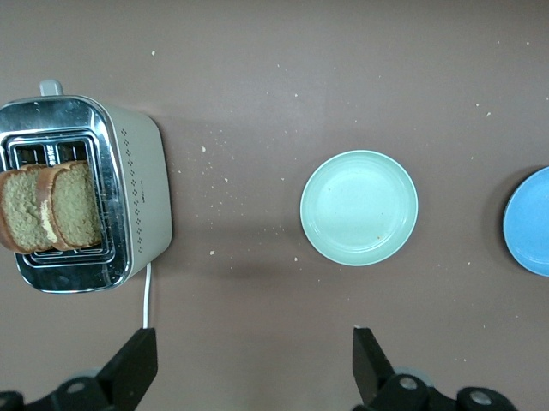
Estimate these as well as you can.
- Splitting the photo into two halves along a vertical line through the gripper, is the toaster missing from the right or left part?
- right
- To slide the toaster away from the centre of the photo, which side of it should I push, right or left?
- right
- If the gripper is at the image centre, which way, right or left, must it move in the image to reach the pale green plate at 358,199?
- right
